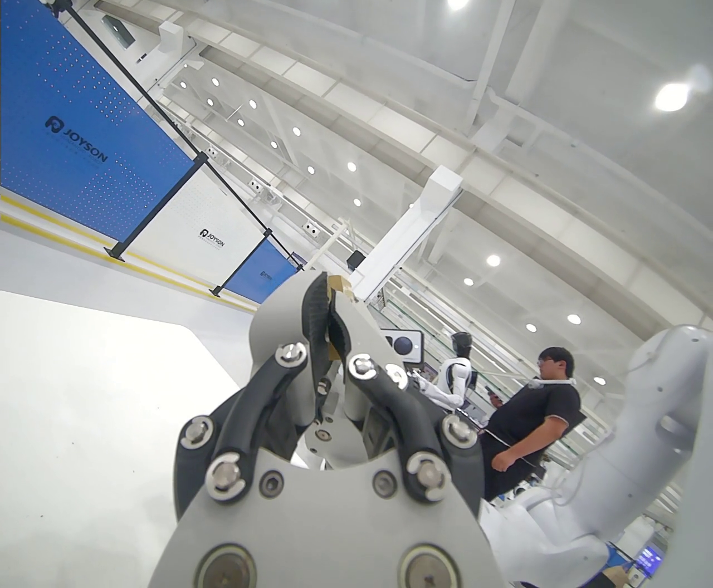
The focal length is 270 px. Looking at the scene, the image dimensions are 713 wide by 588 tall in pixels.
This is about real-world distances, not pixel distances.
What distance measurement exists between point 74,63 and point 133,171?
0.729m

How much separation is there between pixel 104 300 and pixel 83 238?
731 millimetres

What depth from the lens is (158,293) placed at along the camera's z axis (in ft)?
7.386

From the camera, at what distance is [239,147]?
6.685m

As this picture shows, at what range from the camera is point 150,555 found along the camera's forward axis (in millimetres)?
232

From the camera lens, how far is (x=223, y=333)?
2.656m

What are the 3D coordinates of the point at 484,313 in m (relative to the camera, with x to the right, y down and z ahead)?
(3.701, 0.398, 6.604)

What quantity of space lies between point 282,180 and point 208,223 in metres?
4.511

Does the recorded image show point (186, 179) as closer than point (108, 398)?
No

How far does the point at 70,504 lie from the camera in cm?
21.4

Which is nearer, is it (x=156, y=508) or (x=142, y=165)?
(x=156, y=508)

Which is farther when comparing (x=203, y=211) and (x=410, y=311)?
(x=410, y=311)

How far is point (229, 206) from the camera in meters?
2.850

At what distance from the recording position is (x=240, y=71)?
6.115m

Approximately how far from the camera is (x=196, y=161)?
7.303 ft

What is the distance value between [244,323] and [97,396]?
325.1 centimetres

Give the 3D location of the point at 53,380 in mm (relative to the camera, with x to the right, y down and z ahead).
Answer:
(-349, 102, 301)
